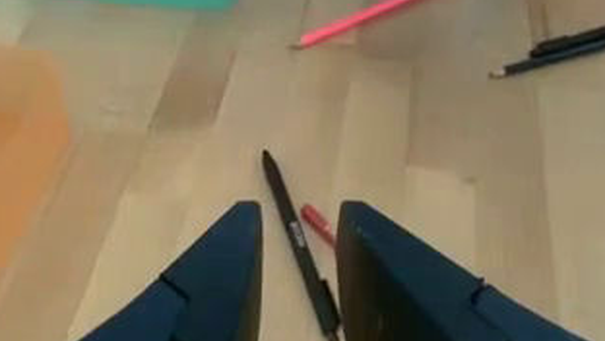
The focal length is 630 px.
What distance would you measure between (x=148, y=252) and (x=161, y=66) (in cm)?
16.9

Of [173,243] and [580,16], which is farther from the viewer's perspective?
[580,16]

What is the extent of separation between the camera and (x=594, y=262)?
0.413m

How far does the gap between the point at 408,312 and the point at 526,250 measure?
0.368 metres

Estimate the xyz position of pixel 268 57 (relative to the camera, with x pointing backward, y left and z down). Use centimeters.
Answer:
(-50.9, 2.8, -9.3)

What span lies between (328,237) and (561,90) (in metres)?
0.227

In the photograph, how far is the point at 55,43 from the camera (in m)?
0.510

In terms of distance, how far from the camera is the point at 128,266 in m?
0.396

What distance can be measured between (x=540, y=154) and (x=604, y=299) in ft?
0.358

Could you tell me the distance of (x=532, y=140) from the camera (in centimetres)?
46.7

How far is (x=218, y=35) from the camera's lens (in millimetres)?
523

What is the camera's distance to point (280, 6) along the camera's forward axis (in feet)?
1.794

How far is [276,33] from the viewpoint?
52.6 centimetres

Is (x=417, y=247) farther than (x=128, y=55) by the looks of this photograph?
No

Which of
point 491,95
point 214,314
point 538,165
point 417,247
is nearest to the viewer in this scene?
point 214,314

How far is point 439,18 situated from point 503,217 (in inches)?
7.80

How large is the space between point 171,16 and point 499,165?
0.294 metres

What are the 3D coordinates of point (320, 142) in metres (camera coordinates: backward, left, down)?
(-0.459, -0.012, -0.021)

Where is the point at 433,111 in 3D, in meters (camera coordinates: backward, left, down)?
(-0.480, -0.097, -0.045)

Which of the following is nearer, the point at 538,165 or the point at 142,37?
the point at 538,165

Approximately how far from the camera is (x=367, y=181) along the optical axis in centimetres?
44.1

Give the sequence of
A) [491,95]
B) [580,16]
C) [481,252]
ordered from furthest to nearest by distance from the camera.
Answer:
1. [580,16]
2. [491,95]
3. [481,252]

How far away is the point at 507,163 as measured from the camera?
0.455 meters
